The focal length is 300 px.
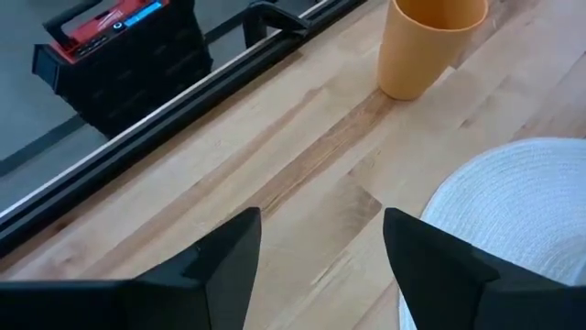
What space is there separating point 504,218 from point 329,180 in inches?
6.41

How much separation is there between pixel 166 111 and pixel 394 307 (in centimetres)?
28.0

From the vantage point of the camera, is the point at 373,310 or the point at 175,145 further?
the point at 175,145

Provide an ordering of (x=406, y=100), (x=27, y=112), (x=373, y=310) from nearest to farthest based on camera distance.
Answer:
(x=373, y=310) → (x=406, y=100) → (x=27, y=112)

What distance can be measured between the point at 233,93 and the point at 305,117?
3.35 inches

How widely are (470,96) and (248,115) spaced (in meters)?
0.246

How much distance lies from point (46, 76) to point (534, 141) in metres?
1.186

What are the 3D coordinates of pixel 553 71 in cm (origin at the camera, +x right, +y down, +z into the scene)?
(30.2, -11.2, 34.3)

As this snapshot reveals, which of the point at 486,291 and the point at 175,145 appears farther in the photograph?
the point at 175,145

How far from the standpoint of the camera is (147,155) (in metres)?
0.296

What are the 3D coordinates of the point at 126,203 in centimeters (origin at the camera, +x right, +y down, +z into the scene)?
(-15.7, 3.4, 27.5)

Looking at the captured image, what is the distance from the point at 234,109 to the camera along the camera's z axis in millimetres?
320

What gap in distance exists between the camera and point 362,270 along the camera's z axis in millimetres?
250

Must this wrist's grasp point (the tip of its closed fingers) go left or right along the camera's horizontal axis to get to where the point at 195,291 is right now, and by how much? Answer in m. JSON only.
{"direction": "left", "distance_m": 0.028}

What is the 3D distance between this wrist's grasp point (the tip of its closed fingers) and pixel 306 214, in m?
0.163

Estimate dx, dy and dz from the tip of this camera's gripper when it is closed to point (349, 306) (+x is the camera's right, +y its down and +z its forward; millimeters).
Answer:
(33, 93, 129)

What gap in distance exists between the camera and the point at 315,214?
0.271 metres

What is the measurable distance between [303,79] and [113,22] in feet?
3.022

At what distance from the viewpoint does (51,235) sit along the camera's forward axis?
0.262 m

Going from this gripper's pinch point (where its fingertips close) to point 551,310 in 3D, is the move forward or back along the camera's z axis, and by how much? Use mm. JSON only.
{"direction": "back", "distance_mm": 65}

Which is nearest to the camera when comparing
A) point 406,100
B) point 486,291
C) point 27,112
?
point 486,291

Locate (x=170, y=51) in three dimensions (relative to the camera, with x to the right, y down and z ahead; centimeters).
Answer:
(-46.6, -43.2, 109.9)

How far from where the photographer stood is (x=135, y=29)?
3.113ft

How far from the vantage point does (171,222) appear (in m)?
0.268

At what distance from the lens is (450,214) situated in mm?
270

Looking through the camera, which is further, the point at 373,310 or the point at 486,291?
the point at 373,310

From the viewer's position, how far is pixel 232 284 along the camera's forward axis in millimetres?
73
